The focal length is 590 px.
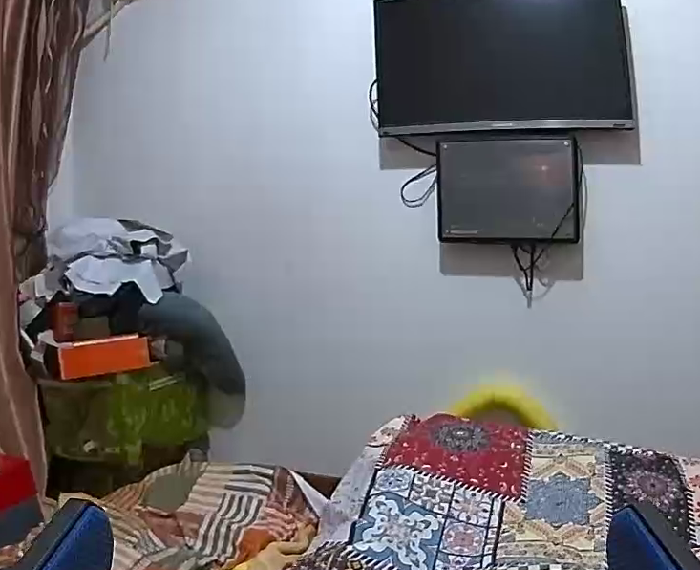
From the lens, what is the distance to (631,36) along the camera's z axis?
1.44 meters

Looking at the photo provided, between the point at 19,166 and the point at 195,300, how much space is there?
0.89m

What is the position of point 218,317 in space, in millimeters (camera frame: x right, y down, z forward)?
(-454, 106, 2005)

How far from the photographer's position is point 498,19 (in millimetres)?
1523

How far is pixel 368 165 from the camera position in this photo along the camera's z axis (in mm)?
1771

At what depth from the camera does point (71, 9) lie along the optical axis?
6.662 ft

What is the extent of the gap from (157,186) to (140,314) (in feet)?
1.88

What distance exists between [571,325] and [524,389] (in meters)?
0.23

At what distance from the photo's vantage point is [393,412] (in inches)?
71.19

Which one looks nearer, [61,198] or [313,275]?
[313,275]

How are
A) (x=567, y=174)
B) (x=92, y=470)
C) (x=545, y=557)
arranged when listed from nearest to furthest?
(x=545, y=557)
(x=567, y=174)
(x=92, y=470)

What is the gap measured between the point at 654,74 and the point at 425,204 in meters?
0.78

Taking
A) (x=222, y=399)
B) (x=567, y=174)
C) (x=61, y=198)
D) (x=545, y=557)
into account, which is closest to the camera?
(x=545, y=557)

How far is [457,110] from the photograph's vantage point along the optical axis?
1589 mm

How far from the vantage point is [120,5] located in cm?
211.0

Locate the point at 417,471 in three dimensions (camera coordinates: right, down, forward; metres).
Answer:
(0.108, 0.295, 0.902)

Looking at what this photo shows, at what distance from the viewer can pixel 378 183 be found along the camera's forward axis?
1764mm

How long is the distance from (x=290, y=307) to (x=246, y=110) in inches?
26.74

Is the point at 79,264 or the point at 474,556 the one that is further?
the point at 79,264

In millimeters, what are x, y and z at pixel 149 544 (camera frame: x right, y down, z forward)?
(-383, 483, 995)

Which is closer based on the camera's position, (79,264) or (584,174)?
(584,174)

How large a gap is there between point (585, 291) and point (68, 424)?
64.36 inches

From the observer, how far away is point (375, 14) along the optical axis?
166.0 centimetres
